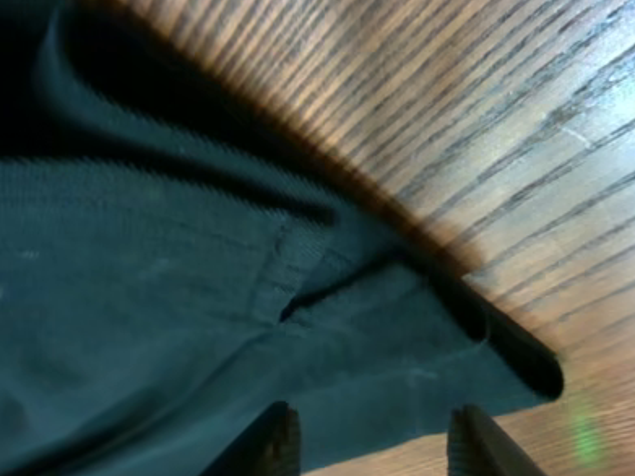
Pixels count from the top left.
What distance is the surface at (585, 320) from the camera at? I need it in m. 0.142 m
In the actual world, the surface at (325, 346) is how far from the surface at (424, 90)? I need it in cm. 8.4 cm
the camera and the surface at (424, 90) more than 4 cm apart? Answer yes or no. yes
